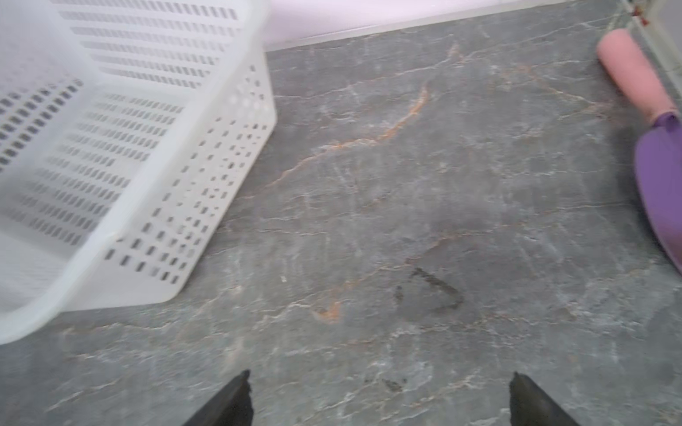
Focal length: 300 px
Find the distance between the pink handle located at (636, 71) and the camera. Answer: 0.224 metres
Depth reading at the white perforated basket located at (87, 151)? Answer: 0.389 metres
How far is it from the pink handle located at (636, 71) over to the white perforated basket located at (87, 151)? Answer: 0.563 metres
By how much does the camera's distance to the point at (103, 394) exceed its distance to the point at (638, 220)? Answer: 0.049 metres
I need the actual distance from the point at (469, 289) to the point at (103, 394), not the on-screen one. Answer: 0.288 metres
